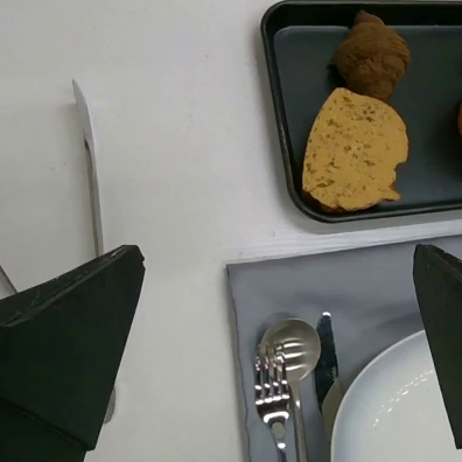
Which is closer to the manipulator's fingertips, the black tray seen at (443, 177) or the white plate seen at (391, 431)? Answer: The white plate.
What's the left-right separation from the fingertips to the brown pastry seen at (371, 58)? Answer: Right 82 mm.
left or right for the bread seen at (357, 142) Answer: Right.
